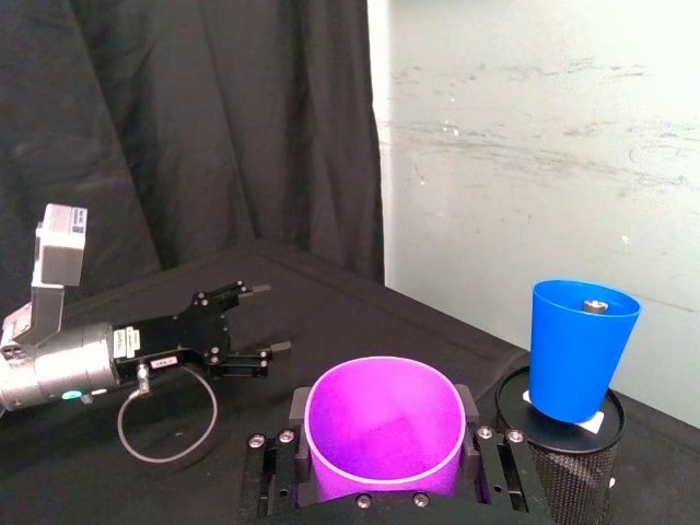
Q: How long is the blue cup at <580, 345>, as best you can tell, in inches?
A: I'd say 3.7 inches.
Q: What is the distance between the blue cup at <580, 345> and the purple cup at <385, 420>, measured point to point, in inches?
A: I get 6.2 inches.
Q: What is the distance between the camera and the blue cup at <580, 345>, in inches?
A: Around 10.2 inches.
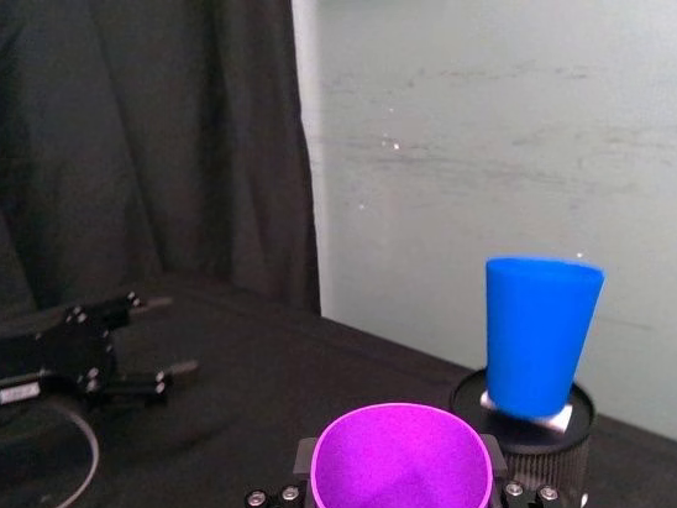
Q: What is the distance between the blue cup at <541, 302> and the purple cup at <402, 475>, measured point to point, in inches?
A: I get 4.9 inches.
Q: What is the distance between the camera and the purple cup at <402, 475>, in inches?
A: Around 6.6 inches.
